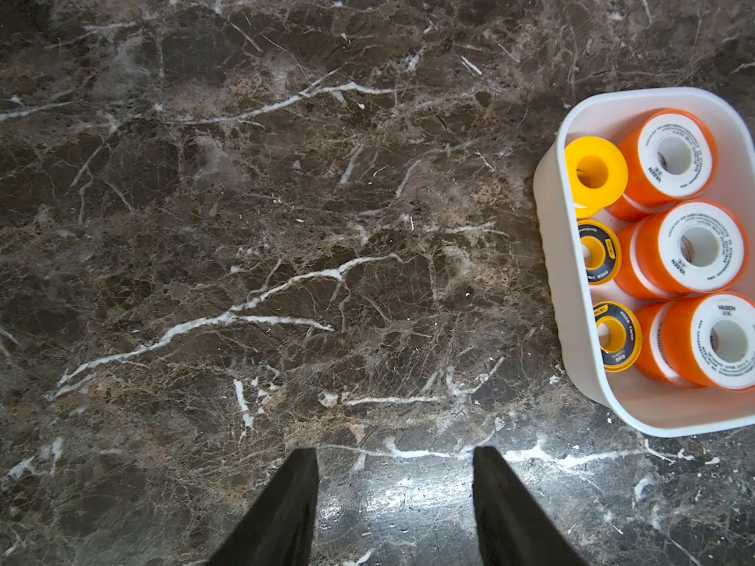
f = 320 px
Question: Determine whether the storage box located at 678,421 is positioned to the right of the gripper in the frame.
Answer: Yes

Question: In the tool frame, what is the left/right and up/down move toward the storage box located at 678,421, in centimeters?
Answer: 21 centimeters to the right, 10 centimeters down

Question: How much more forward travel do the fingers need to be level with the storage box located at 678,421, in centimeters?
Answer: ~10 centimeters

